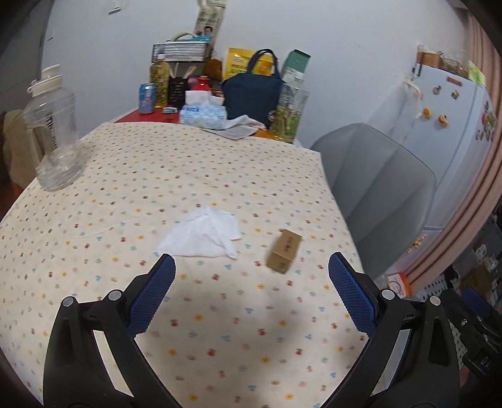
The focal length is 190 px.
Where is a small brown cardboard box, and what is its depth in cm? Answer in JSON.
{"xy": [284, 255], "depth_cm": 21.3}
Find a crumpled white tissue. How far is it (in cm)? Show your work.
Position in the image: (202, 236)
Endpoints: (171, 230), (241, 233)
Span in the image = sqrt((241 - 171)^2 + (233 - 230)^2) = 70 px
True span: about 9.1 cm
Distance from the camera = focal length * true span / span in the image = 190 * 9.1 / 70 = 24.7 cm
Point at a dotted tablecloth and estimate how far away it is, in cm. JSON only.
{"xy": [188, 176], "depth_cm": 33.6}
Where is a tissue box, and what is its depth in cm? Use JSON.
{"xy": [204, 115], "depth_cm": 50.5}
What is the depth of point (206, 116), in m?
0.506
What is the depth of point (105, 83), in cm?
71.1
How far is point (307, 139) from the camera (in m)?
1.037
